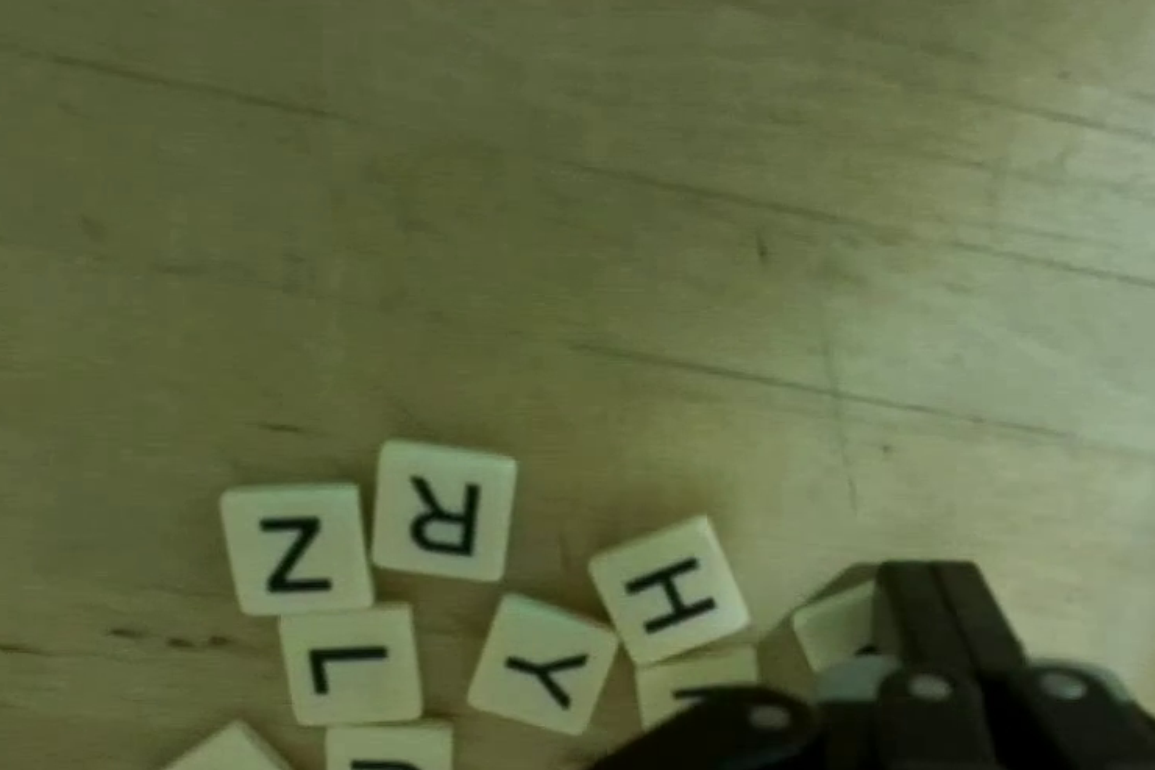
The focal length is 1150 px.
**Question:** Quick check: width of the white tile at 662,575?
A. 47 millimeters
B. 30 millimeters
C. 19 millimeters
**Answer:** C

**Question:** What is the distance between the camera and the white tile at 662,575?
A. 166 millimeters
B. 84 millimeters
C. 331 millimeters
**Answer:** A

